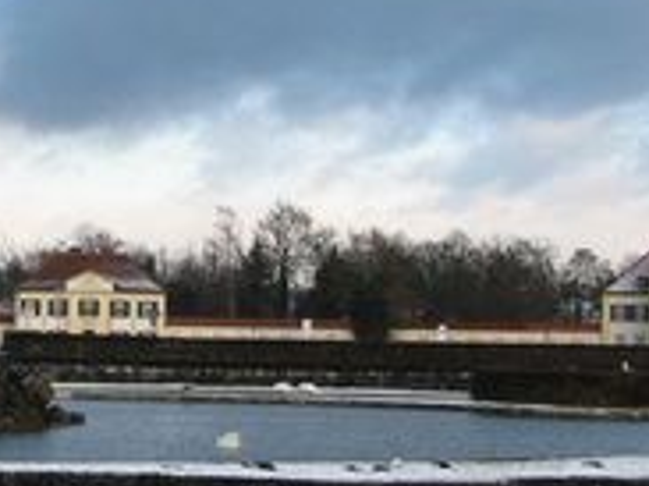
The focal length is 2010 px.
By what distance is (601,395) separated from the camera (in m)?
48.7

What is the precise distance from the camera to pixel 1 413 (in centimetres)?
3594

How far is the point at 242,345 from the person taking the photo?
66.4 meters

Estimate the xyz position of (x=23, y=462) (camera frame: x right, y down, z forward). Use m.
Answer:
(-4.21, 3.10, 27.93)

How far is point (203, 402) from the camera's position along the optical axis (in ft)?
161

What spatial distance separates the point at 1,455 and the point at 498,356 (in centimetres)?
4330

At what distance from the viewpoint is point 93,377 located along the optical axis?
5842cm

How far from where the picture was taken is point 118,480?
1638 centimetres

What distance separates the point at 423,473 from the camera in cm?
2432

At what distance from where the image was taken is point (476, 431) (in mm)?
38988

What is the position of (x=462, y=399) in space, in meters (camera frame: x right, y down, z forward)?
(3.57, 4.09, 53.56)

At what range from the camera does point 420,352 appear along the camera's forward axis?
7121 cm

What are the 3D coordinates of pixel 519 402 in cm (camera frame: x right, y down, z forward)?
(468, 389, 4999)
